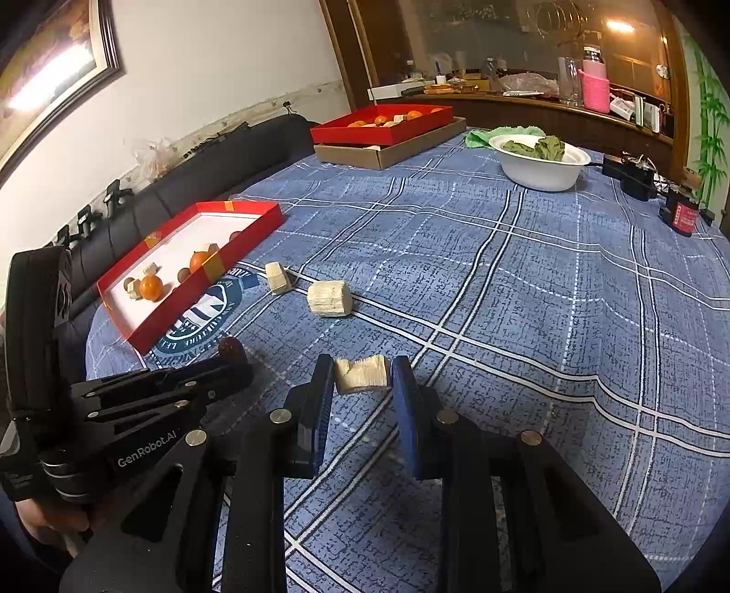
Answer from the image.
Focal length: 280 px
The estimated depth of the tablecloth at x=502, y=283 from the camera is 192mm.
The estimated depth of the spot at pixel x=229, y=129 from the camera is 1160mm.
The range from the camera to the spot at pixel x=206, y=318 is 248mm.
